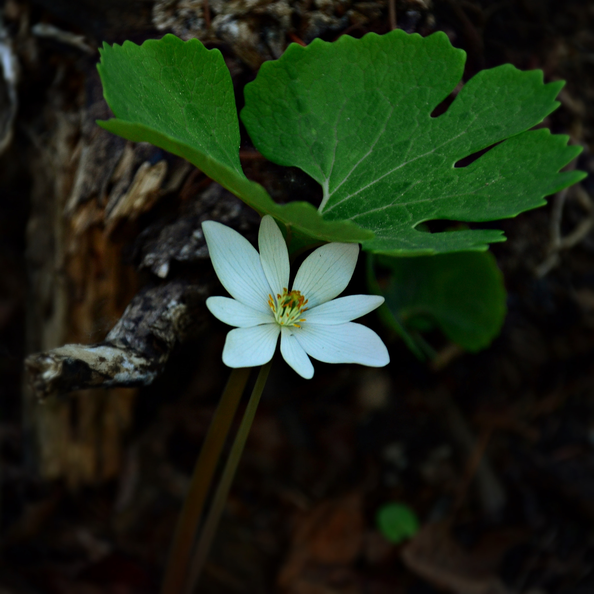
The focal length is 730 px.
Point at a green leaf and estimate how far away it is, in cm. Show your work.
Location: (403, 139)
Edges: (246, 96), (581, 177)
Span in the image = √((581 − 246)² + (177 − 96)²) = 345 px
Real span ≈ 7.4 cm
Depth = focal length × real span ÷ span in the image = 730 × 7.4 ÷ 345 = 15.7 cm
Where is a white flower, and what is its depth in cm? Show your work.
Location: (291, 307)
Edges: (202, 227), (389, 357)
Span in the image = √((389 − 202)² + (357 − 227)²) = 228 px
Real span ≈ 4.7 cm
Depth = focal length × real span ÷ span in the image = 730 × 4.7 ÷ 228 = 15.0 cm
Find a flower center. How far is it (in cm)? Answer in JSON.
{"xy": [288, 307], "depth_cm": 15.0}
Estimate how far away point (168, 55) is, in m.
0.15
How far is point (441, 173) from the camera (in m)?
0.15
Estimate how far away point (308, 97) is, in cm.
15.8
